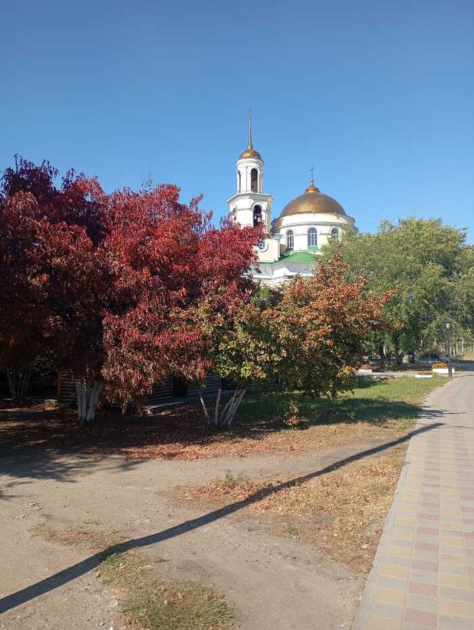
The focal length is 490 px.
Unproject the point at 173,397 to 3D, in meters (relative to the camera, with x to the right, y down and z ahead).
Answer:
(-2.29, 2.94, 17.55)

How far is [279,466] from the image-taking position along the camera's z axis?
26.9ft

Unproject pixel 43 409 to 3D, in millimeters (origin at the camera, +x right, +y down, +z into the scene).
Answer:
(-6048, 2955, 15352)

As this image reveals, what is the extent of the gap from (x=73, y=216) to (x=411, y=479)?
7970 millimetres

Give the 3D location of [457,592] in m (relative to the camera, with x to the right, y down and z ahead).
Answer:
(1.77, 2.22, 3.93)

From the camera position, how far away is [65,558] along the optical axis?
4.62 metres

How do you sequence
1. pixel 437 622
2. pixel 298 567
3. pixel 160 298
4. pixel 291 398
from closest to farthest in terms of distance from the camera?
pixel 437 622 → pixel 298 567 → pixel 160 298 → pixel 291 398

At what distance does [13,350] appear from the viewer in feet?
31.1

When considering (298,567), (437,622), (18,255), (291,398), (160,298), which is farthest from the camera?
(291,398)

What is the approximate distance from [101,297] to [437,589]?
6.86 m

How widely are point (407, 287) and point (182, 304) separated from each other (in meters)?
21.7

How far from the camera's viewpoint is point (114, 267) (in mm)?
8461

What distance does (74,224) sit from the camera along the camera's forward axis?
9.72 meters

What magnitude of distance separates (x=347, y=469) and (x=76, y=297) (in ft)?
17.4

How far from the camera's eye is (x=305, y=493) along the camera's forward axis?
653cm

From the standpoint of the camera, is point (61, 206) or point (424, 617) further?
point (61, 206)

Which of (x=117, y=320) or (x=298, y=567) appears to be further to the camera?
(x=117, y=320)

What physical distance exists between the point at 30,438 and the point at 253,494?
6.09 m

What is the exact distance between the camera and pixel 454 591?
3.94 metres

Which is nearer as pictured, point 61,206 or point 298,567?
point 298,567

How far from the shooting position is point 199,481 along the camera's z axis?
7.26 metres

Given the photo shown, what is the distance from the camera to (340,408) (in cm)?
1503

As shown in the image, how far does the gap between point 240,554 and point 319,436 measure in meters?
6.30
